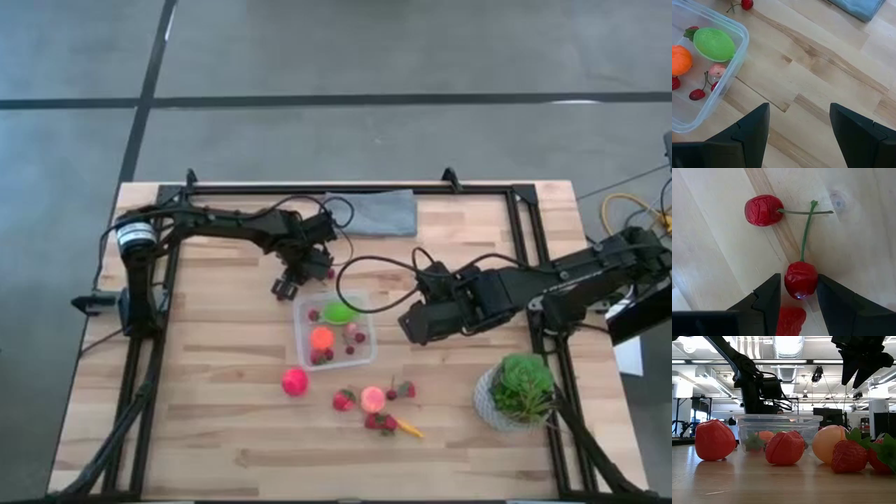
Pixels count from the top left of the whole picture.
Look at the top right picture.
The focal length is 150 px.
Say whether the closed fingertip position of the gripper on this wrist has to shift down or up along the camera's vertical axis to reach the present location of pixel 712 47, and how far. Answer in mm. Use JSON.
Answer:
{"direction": "up", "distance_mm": 74}

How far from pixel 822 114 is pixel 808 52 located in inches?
4.63

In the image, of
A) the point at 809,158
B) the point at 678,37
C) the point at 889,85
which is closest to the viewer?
the point at 809,158

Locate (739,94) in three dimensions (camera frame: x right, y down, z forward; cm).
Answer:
(-7.8, 1.8, 27.3)

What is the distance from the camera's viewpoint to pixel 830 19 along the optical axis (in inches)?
11.85

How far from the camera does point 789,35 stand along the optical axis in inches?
11.61

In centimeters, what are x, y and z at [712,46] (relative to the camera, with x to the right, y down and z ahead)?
(-11.0, -5.7, 23.8)

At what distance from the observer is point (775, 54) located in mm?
287

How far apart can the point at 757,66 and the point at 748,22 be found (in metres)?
0.093

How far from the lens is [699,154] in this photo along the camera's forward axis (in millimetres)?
35

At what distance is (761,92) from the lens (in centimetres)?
27.4

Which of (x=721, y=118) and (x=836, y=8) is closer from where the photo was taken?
(x=721, y=118)

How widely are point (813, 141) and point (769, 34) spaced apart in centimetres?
21.3

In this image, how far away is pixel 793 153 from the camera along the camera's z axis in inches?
9.97

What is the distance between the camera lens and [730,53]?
255 mm

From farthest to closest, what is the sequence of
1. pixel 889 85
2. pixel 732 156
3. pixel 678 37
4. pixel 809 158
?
pixel 678 37 → pixel 889 85 → pixel 809 158 → pixel 732 156

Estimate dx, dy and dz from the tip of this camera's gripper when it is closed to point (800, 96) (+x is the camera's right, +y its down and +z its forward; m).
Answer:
(0.014, 0.004, 0.163)

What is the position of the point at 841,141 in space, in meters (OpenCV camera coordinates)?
(0.034, 0.034, 0.089)

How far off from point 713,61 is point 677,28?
0.104 m

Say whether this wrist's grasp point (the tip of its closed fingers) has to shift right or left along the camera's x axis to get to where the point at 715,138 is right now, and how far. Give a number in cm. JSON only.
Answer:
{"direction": "left", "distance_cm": 4.1}

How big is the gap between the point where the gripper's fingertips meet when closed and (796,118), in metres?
0.161

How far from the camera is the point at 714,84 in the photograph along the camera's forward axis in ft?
0.850

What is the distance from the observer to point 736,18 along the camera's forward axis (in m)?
0.302

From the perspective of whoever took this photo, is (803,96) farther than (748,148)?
Yes

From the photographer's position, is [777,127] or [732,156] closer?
[732,156]

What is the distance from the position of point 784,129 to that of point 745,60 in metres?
0.143

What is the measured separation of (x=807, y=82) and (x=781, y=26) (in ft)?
0.403
